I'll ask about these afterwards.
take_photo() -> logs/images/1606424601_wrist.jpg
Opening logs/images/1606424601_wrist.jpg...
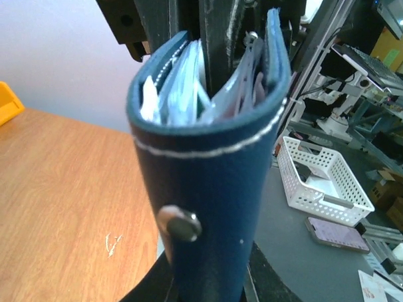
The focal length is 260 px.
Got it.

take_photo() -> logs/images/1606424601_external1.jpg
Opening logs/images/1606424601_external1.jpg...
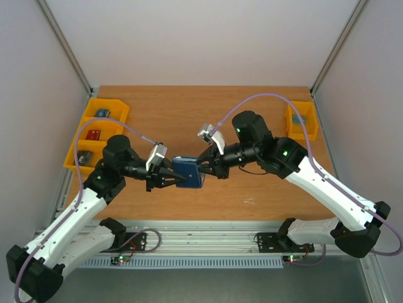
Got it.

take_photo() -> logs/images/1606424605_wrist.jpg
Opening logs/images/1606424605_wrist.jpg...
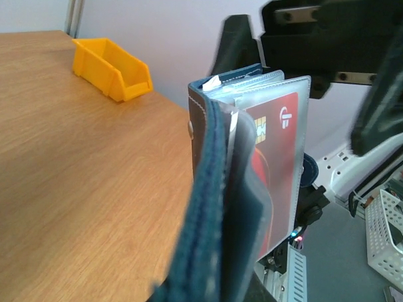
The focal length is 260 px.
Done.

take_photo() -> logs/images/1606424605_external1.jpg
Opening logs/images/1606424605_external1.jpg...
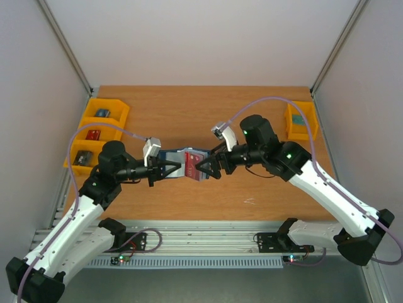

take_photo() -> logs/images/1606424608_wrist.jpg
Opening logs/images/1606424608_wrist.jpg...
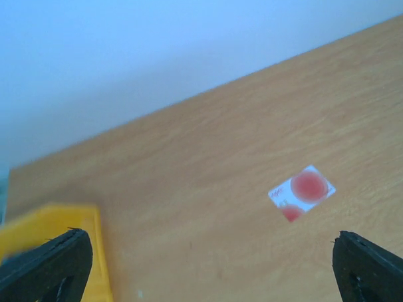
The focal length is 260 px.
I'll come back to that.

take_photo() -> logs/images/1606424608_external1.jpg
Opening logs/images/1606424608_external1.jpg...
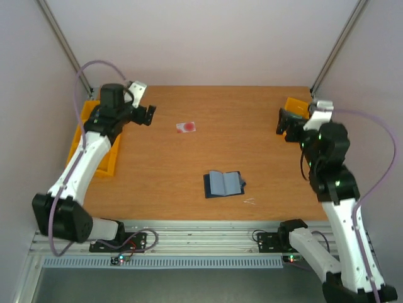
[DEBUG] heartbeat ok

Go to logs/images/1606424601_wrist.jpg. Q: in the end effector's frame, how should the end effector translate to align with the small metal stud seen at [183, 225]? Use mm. The move is 5 millimetres left and 41 millimetres up.
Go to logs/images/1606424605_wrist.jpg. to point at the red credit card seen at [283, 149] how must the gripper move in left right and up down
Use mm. That's 31 millimetres right and 23 millimetres up.
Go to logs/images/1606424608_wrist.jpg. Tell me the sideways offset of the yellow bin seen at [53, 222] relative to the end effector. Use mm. Best guess: 228 millimetres left.
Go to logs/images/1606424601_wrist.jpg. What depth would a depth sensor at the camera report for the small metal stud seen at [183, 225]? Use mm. I'd estimate 45 millimetres.
